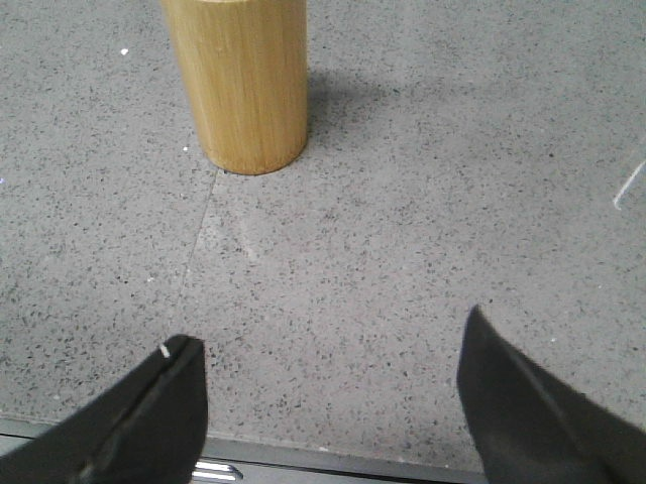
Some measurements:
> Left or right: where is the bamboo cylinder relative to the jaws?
Left
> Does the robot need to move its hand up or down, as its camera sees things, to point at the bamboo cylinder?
Up
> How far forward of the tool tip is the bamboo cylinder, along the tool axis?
7.3 inches
